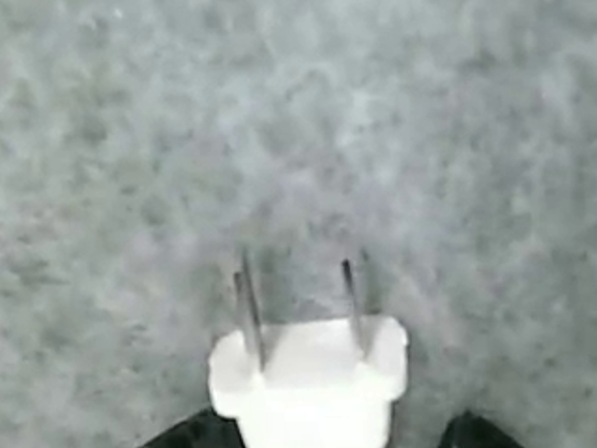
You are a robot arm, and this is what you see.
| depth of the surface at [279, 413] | 10.2 centimeters |
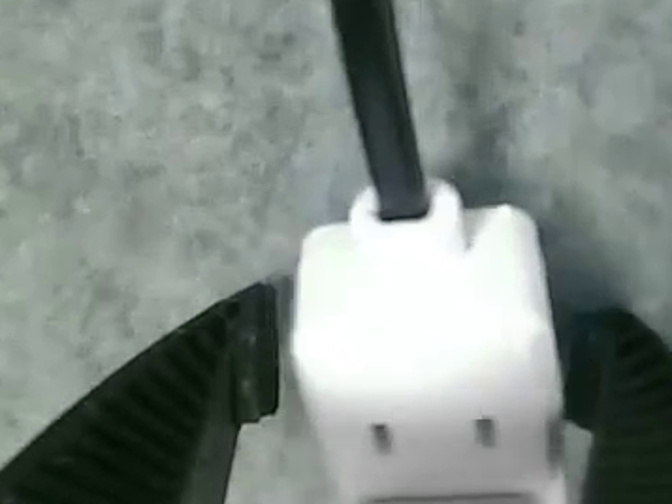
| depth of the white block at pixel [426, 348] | 9.4 centimeters |
